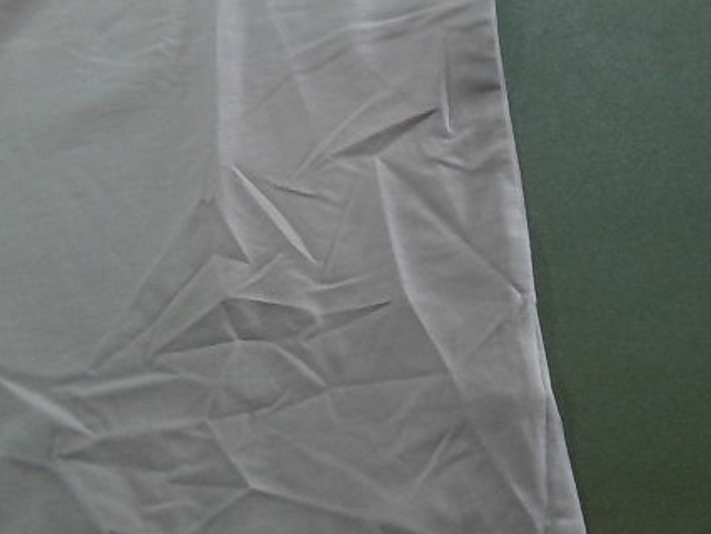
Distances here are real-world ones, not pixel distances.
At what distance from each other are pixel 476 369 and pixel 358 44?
0.137 m

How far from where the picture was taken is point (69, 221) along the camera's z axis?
0.988ft

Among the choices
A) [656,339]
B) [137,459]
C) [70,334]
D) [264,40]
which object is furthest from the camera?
[264,40]

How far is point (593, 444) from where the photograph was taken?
0.236 m

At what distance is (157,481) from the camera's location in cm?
26.1

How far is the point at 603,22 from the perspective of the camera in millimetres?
283

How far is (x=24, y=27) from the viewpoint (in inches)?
13.28

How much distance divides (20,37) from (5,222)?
0.086 meters

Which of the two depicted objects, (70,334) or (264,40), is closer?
(70,334)

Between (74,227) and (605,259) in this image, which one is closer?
(605,259)

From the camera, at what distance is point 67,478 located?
0.267 meters

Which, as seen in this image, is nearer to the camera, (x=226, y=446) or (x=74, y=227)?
(x=226, y=446)

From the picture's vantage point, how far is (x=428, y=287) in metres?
0.263

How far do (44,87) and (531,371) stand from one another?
0.229 m

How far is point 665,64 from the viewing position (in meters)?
0.272

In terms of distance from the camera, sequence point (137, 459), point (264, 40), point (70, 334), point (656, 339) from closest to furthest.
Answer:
point (656, 339) → point (137, 459) → point (70, 334) → point (264, 40)

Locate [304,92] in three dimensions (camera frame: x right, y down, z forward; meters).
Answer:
(-0.020, -0.067, 0.299)

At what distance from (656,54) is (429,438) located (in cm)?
15.9

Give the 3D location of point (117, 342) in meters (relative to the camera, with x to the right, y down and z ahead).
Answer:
(-0.085, 0.027, 0.280)

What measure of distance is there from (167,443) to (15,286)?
89 millimetres

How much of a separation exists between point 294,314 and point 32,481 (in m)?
0.107

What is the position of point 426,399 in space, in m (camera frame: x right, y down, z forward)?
(0.023, 0.043, 0.250)

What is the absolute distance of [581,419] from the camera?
23.9cm
